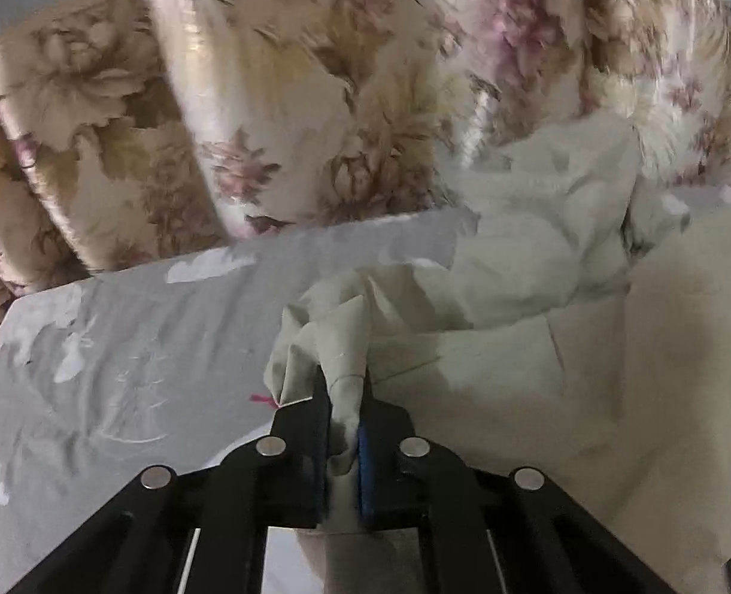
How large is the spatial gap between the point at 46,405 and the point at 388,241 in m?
0.290

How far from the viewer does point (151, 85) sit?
0.267m

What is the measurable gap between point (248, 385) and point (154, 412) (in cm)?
6.3

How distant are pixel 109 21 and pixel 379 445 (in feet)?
1.251

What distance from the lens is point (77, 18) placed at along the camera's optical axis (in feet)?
0.560

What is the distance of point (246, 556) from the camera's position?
0.047m

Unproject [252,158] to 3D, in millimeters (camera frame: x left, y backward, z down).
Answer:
(79, -240, -98)

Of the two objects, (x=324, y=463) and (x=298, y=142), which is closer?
(x=324, y=463)

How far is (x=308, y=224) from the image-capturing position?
0.295 meters

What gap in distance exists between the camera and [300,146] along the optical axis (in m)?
0.255

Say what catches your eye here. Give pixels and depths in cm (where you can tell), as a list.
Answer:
- grey bed sheet [112, 368]: 21.0 cm
- large pale beige garment [608, 380]

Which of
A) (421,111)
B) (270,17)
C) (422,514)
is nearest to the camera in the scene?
(422,514)

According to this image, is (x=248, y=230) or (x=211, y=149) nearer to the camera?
(x=211, y=149)

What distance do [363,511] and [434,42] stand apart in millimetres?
358

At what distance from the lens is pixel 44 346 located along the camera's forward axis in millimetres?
230

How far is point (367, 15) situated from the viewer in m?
0.245

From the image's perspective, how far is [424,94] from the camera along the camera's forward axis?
1.062 feet

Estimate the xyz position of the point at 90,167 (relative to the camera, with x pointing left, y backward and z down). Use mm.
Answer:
(243, -248, -115)
